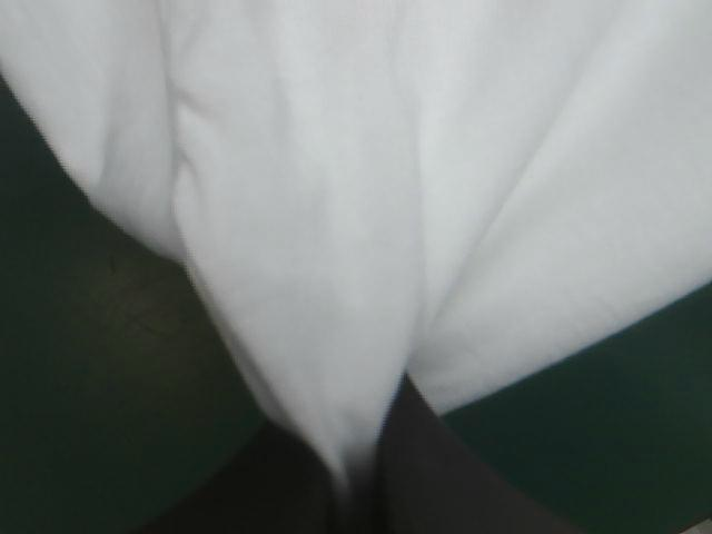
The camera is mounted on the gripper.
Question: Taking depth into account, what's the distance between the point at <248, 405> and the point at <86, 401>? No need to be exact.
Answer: 6 centimeters

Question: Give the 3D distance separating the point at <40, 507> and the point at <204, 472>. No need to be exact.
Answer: 6 centimeters

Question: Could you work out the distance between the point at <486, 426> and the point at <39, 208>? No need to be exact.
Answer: 18 centimeters

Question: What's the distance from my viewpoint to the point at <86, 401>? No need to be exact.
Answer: 21 centimeters

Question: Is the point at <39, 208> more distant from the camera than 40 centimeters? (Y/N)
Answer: N

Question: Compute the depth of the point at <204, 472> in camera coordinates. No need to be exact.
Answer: 22 centimeters

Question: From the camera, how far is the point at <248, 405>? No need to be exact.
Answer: 22 centimeters

